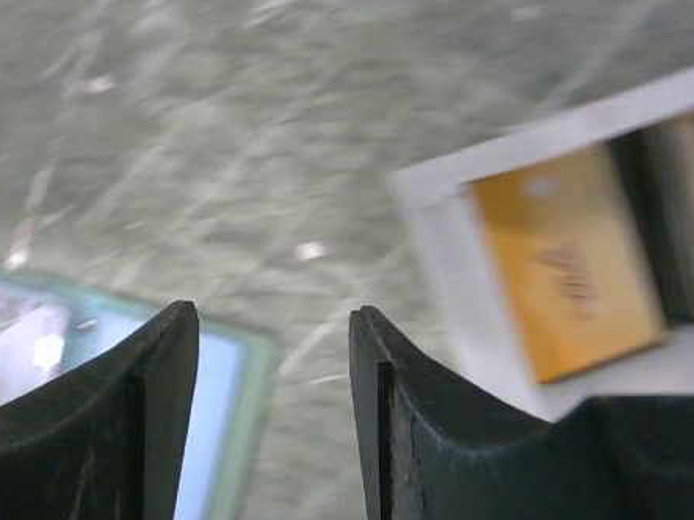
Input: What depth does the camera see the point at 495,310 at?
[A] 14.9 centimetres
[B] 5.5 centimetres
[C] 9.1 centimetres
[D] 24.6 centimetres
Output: D
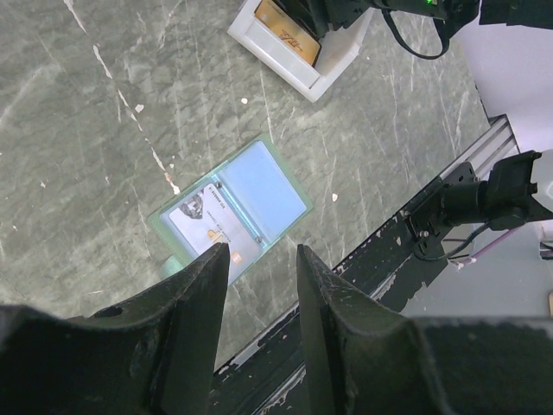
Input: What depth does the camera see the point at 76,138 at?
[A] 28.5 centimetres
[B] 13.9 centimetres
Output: A
